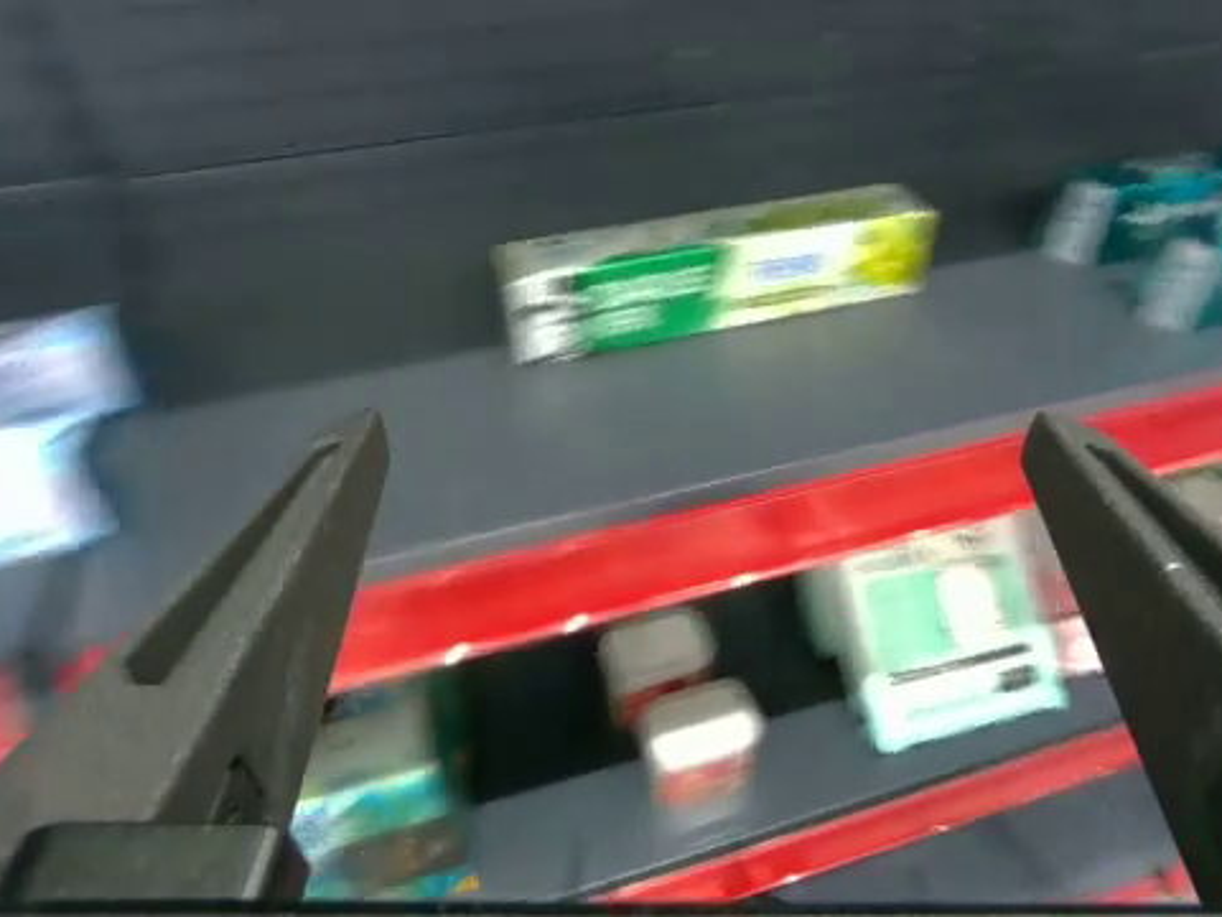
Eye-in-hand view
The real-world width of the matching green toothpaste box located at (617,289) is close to 2.3 inches.
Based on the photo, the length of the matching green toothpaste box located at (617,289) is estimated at 9.1 inches.
